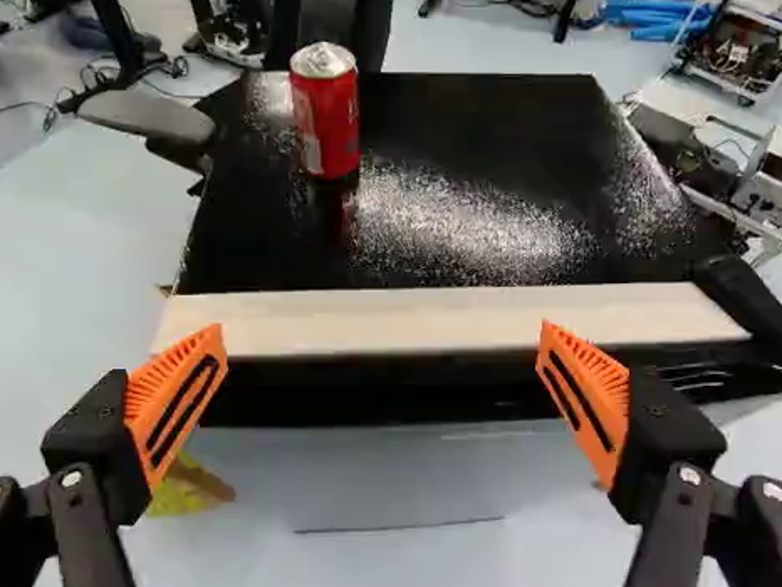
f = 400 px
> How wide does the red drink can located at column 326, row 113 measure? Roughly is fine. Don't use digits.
five centimetres
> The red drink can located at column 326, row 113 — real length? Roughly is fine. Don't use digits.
twelve centimetres
